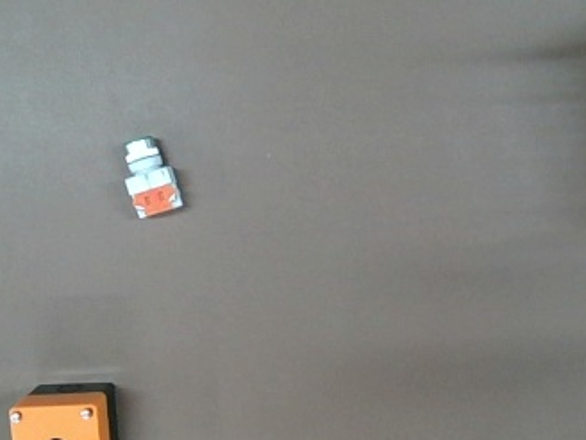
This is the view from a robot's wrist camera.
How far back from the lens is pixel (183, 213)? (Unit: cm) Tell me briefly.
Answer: Pixel (183, 213) lies at roughly 61 cm from the camera.
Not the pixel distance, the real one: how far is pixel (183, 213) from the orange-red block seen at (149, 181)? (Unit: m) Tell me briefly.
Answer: Going straight from pixel (183, 213) to the orange-red block seen at (149, 181) covers 0.05 m.
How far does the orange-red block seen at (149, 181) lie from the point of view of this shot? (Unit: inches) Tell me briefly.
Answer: In camera coordinates, the orange-red block seen at (149, 181) has a depth of 23 in.
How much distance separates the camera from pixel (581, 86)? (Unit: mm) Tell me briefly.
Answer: The estimated depth of pixel (581, 86) from the camera is 614 mm.
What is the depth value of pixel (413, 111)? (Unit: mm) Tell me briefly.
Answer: From where the picture was taken, pixel (413, 111) is about 612 mm away.
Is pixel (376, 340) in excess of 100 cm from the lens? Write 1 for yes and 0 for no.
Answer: 0
